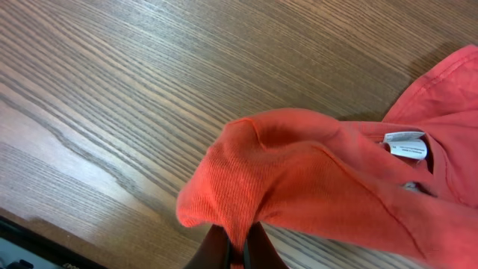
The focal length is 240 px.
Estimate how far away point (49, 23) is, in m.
0.247
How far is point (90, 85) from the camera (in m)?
0.255
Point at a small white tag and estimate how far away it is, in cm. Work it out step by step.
Location: (411, 149)
Endpoints: (390, 149), (426, 149)
Size in the image = 426 − 390 = 36 px
True size ≈ 3.4 cm
Depth = focal length × true size ÷ size in the image = 240 × 3.4 ÷ 36 = 22.7 cm
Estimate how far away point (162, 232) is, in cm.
27.6
